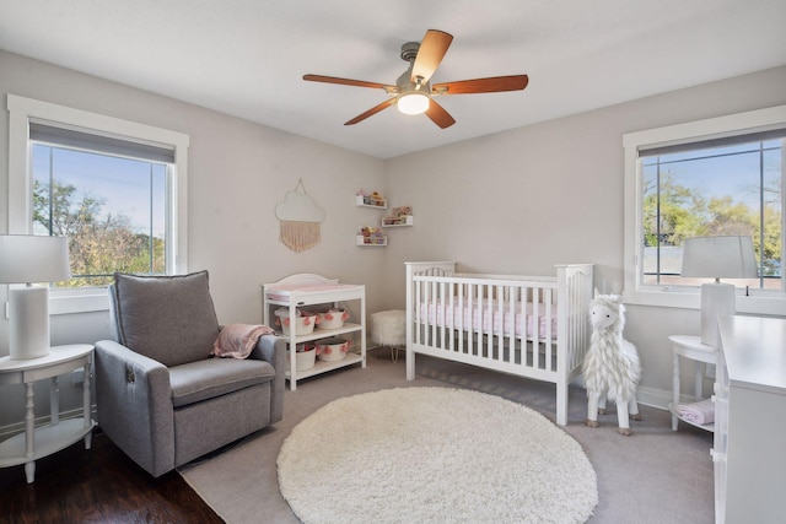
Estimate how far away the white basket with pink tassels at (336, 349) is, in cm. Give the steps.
Opposite edges: (317, 350), (349, 349)
Physical size ~ 30.5 cm
Size in pixels = sqrt((349 - 317)**2 + (350 - 349)**2) = 32 px
Focal length ~ 360 px
Depth = focal length * physical size / size in pixels = 360 * 30.5 / 32 = 343.1 cm
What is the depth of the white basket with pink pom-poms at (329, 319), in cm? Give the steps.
Opposite edges: (315, 320), (349, 316)
Physical size ~ 31.7 cm
Size in pixels = sqrt((349 - 315)**2 + (320 - 316)**2) = 34 px
Depth = focal length * physical size / size in pixels = 360 * 31.7 / 34 = 335.6 cm
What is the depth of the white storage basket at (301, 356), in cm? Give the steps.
Opposite edges: (287, 357), (316, 357)
Physical size ~ 25.8 cm
Size in pixels = 316 - 287 = 29 px
Depth = focal length * physical size / size in pixels = 360 * 25.8 / 29 = 320.3 cm
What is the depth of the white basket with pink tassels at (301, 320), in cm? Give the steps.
Opposite edges: (274, 315), (315, 321)
Physical size ~ 36.4 cm
Size in pixels = sqrt((315 - 274)**2 + (321 - 315)**2) = 41 px
Depth = focal length * physical size / size in pixels = 360 * 36.4 / 41 = 319.6 cm
